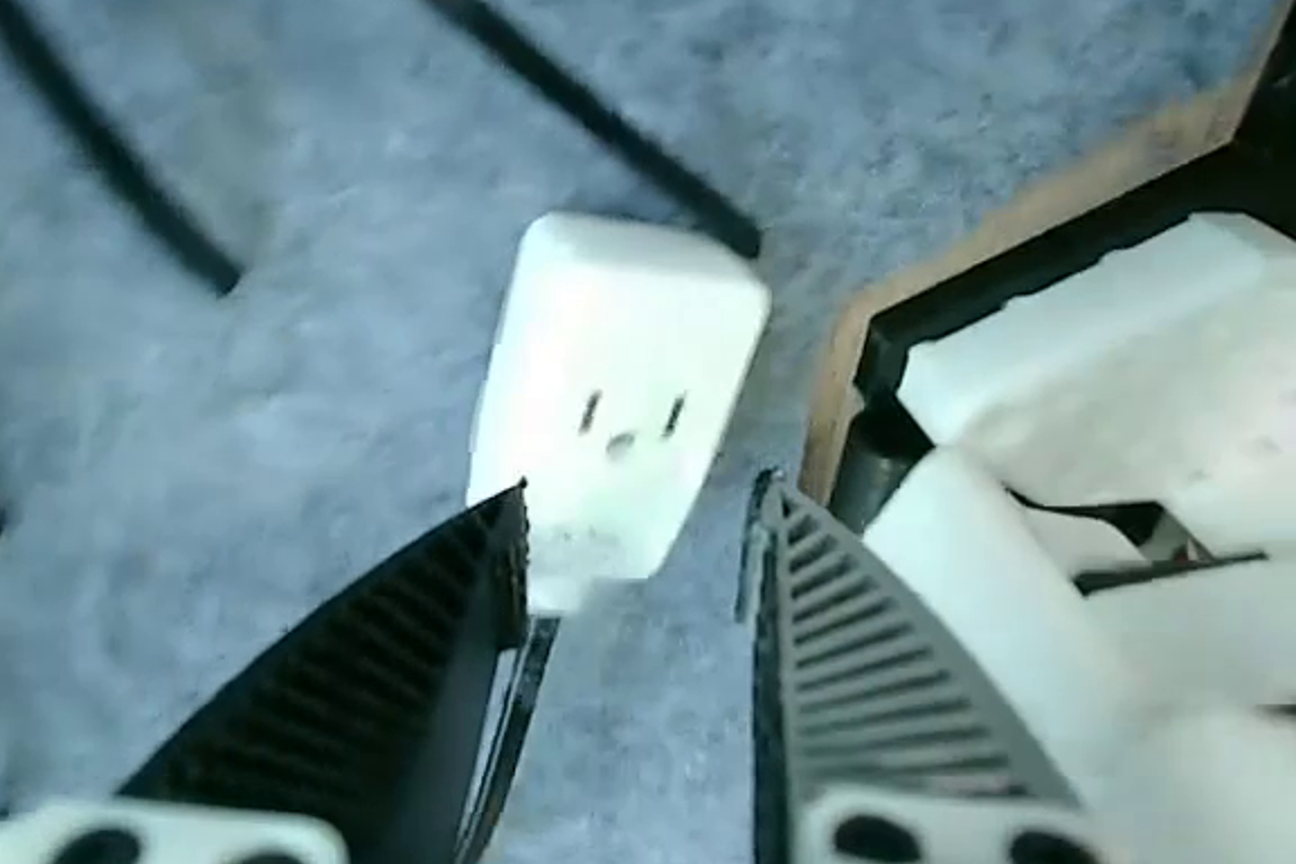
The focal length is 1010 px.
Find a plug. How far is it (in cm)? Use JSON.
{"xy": [633, 322], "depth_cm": 13.6}
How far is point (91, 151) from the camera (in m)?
0.132
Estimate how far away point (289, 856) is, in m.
0.073
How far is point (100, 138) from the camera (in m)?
0.132
